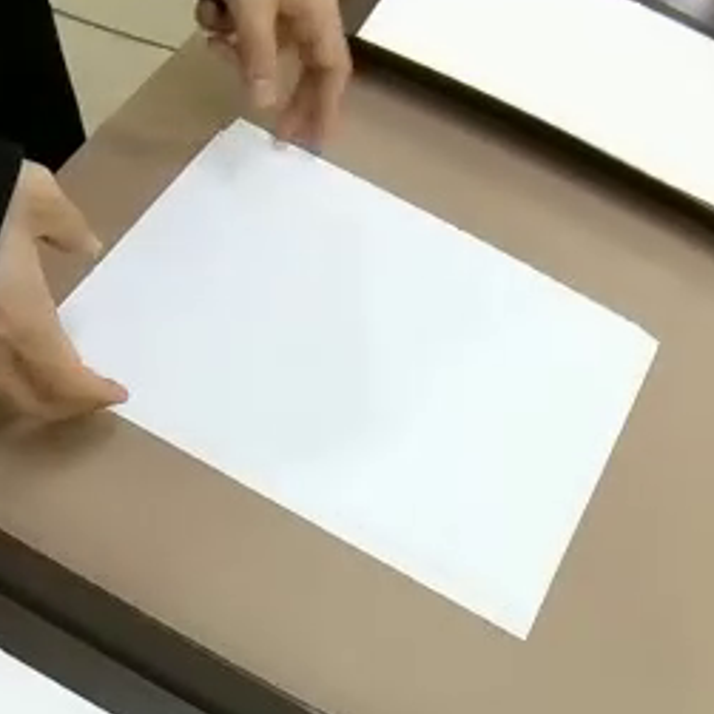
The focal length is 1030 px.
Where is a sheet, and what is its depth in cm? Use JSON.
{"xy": [328, 345], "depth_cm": 55.0}
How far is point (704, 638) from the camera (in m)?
0.50
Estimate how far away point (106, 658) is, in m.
0.46
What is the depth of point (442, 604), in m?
0.49
